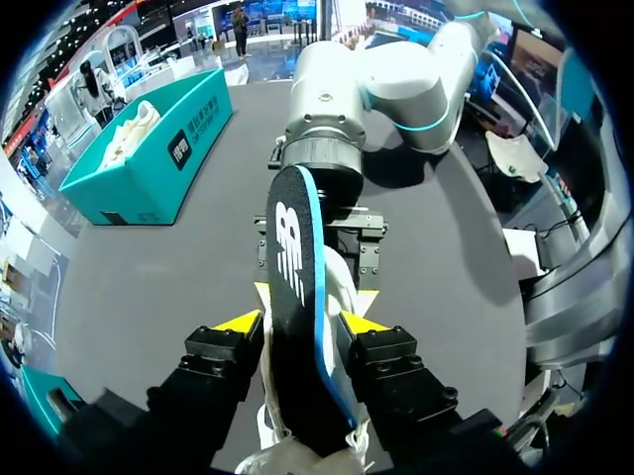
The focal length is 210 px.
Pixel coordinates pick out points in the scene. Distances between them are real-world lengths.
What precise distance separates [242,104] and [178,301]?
21.45 inches

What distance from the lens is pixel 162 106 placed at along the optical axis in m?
0.40

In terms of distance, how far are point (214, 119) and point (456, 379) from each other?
63.3cm

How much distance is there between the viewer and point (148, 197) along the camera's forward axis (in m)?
0.23

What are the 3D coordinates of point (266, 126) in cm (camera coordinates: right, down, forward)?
(-9.8, -25.3, 42.6)

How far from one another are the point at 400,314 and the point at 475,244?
191 mm

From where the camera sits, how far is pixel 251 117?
45.3 cm

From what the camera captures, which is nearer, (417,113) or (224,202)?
(417,113)

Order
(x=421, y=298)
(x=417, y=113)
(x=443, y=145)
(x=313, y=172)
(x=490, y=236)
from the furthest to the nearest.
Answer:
1. (x=490, y=236)
2. (x=443, y=145)
3. (x=421, y=298)
4. (x=417, y=113)
5. (x=313, y=172)

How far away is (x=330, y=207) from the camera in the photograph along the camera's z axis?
0.19 metres

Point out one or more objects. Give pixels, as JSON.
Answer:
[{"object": "insole", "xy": [296, 297]}]

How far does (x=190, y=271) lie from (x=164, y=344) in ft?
0.37

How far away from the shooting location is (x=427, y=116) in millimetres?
198

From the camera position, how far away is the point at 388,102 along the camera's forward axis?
0.650 ft

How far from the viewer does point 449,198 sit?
0.32 metres

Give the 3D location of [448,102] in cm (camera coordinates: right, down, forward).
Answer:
(18.3, -17.8, 18.9)

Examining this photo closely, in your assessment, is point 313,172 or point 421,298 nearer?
point 313,172

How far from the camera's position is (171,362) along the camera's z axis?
19.0 cm
